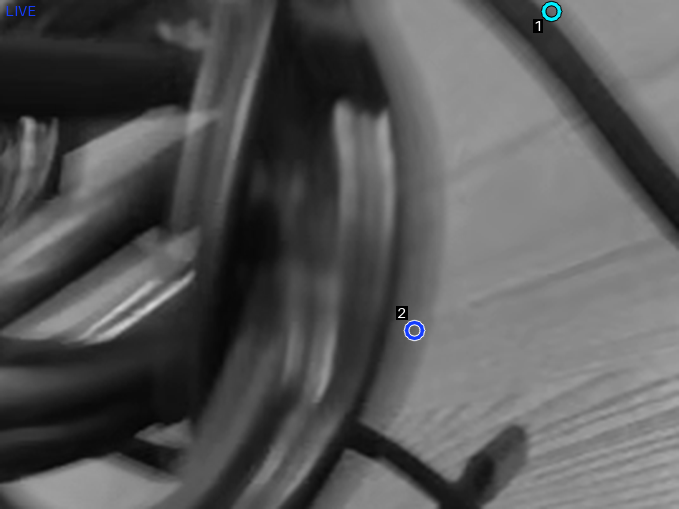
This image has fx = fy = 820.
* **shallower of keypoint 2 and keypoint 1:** keypoint 1
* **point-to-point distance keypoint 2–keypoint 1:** 0.275 m
